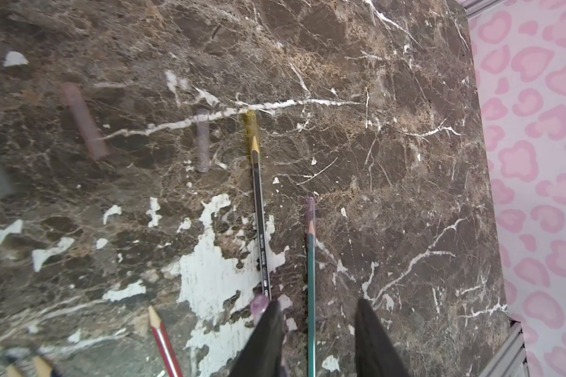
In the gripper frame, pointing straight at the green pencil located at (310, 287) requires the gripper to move down.
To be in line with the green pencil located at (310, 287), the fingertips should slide 0.8 centimeters to the left.
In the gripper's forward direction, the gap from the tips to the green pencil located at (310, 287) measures 12.2 centimeters.
